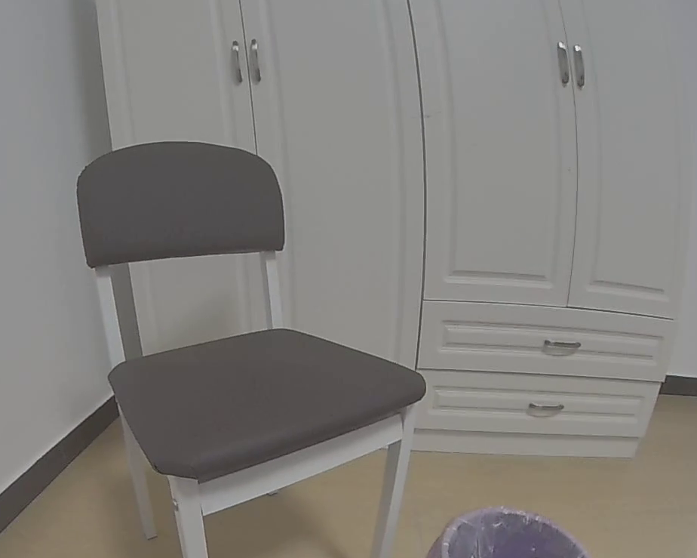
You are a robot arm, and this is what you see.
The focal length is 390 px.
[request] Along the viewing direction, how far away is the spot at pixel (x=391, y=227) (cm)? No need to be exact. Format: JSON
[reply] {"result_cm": 102}
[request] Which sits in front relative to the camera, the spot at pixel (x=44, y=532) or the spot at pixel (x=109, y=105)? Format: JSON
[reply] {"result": "spot at pixel (x=44, y=532)"}
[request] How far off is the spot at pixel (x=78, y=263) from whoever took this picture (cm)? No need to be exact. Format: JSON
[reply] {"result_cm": 105}
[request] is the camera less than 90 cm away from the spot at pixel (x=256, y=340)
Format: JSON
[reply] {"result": true}
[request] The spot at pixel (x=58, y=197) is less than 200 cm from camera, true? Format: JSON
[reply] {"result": true}
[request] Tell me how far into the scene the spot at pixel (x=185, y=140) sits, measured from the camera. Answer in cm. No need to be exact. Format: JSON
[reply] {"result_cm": 97}
